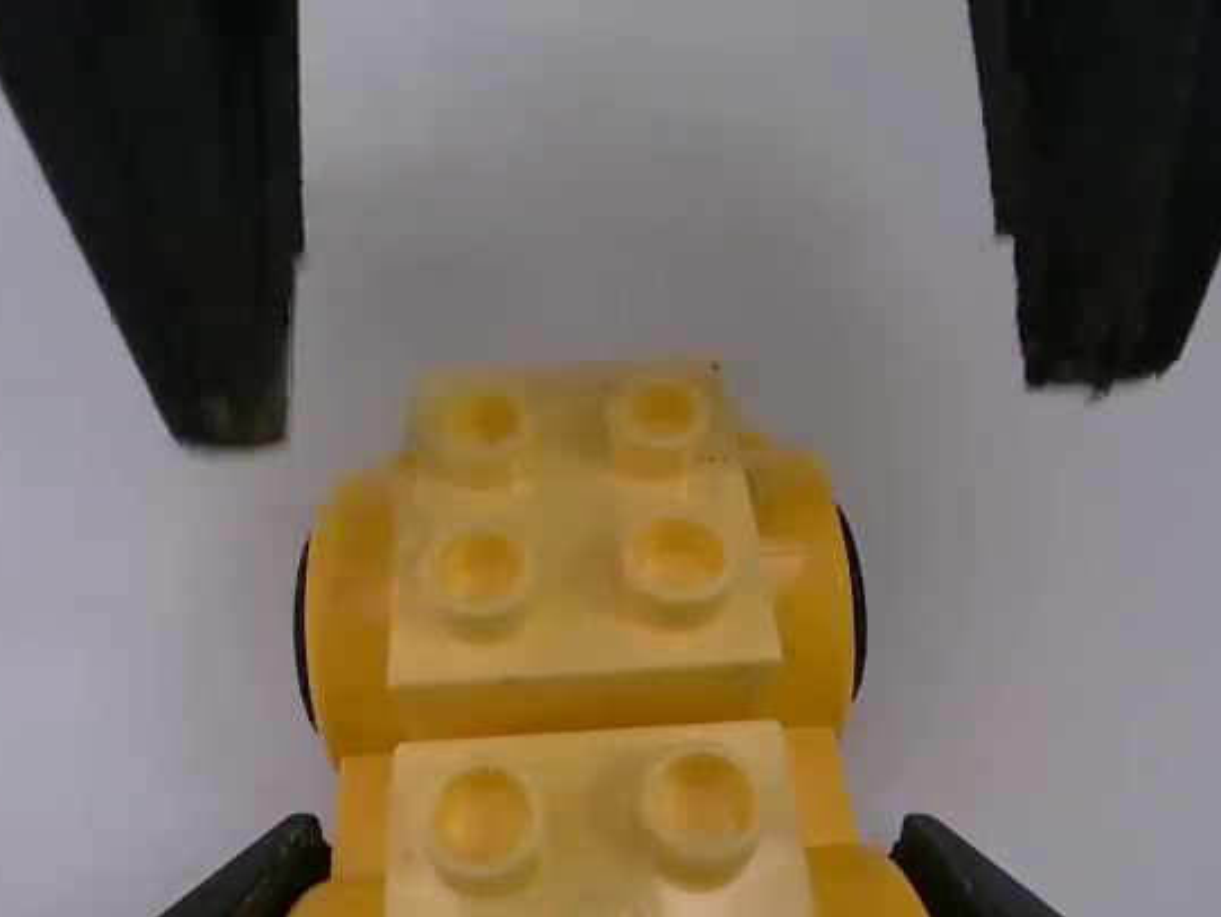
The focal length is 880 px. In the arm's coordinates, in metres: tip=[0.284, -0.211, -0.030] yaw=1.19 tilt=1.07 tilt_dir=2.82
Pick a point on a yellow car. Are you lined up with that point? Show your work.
Yellow car: pixel (589, 652)
Where the gripper would land, going straight down: (602, 868)
Gap right in the image ≈ 0.002 m
Gap up in the image ≈ 0.011 m
Image right, in the arm's axes = (cos(yaw), sin(yaw)) = (cos(1.19), sin(1.19)) = (0.372, 0.928)
Image up, in the arm's axes = (-sin(yaw), cos(yaw)) = (-0.928, 0.372)
Move = gap right × image right + gap up × image up = 0.002 × (0.372, 0.928) + 0.011 × (-0.928, 0.372) = (-0.009, 0.006) m
Goal = tip + move = (0.284, -0.211) + (-0.009, 0.006) = (0.275, -0.205) m
Distance to move = √((-0.009)² + 0.006²) = 0.011 m
Lined up (within 0.02 m)? 0.011 < 0.02, so yes
